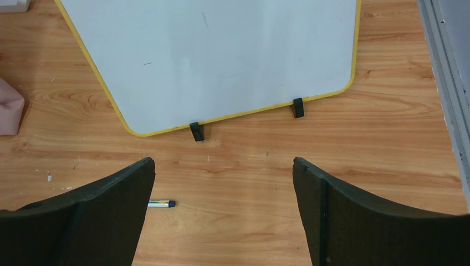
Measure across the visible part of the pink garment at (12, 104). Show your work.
Physical size ≈ 8.1 cm
Edge pixels: (12, 87), (12, 134)
Size in the image = 134 − 87 = 47 px
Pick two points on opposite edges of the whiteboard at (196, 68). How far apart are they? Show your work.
Physical size ≈ 35.4 cm
Edge pixels: (92, 68), (353, 68)
Size in the image = 353 − 92 = 261 px
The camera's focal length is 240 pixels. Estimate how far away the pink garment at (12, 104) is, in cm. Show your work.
Depth = focal length × physical size / size in the image = 240 × 8.1 / 47 = 41.4 cm
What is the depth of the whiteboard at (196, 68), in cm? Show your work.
Depth = focal length × physical size / size in the image = 240 × 35.4 / 261 = 32.6 cm
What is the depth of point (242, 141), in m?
0.375
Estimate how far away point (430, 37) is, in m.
0.434
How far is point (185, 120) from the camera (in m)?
0.358
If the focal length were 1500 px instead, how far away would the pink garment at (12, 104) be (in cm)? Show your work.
Depth = focal length × physical size / size in the image = 1500 × 8.1 / 47 = 258.5 cm
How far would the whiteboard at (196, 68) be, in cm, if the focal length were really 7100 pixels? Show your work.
Depth = focal length × physical size / size in the image = 7100 × 35.4 / 261 = 963.0 cm
